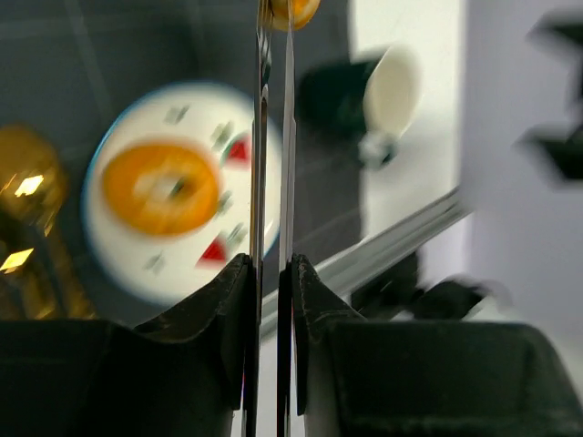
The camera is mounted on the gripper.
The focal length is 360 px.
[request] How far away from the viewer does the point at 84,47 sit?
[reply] 10.6in
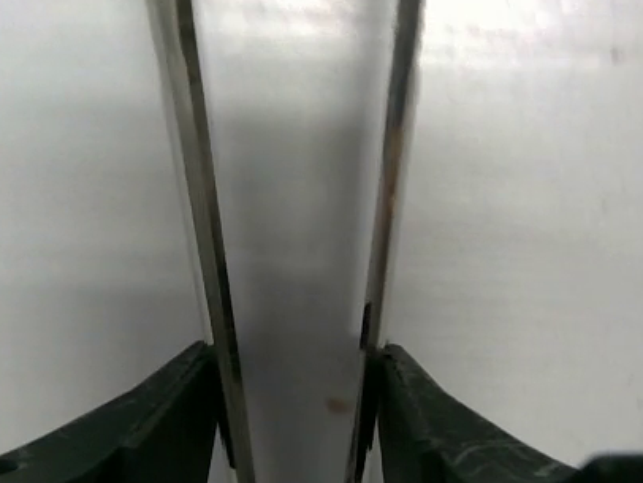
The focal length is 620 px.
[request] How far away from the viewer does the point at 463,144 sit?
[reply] 5.4in
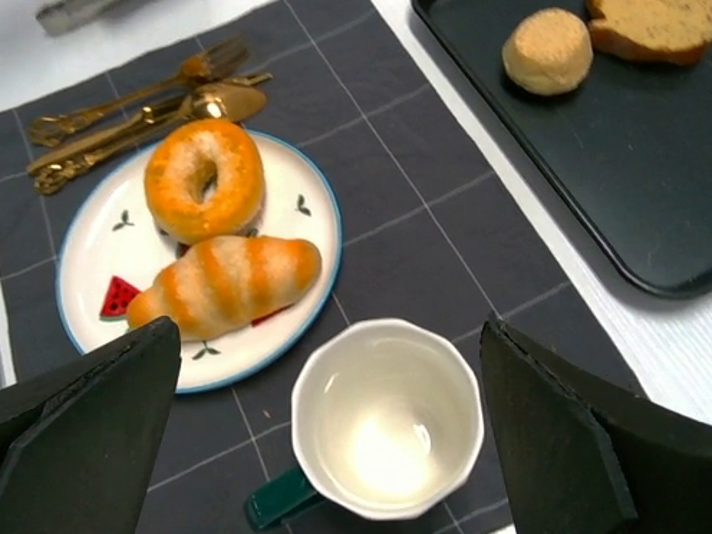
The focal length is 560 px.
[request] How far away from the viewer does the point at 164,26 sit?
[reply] 20.7in
